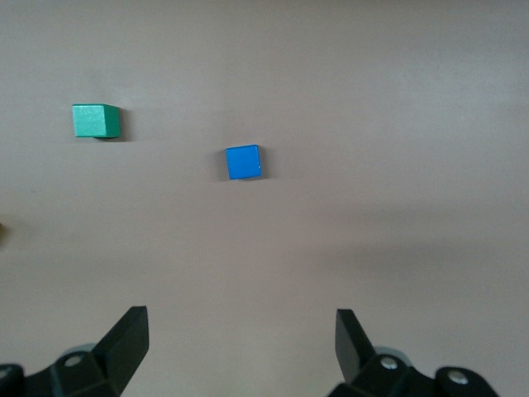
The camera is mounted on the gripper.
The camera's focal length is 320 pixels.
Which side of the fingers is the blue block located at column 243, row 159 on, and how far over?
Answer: Relative to the jaws, the side-to-side position of the blue block located at column 243, row 159 is 2.2 centimetres left.
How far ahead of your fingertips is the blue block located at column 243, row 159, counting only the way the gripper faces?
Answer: Ignoring sideways offset, the blue block located at column 243, row 159 is ahead of the fingertips along the approach axis by 35.4 centimetres.
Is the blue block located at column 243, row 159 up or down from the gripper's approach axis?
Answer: For pointing at the blue block located at column 243, row 159, the required vertical shift in the gripper's own frame is up.
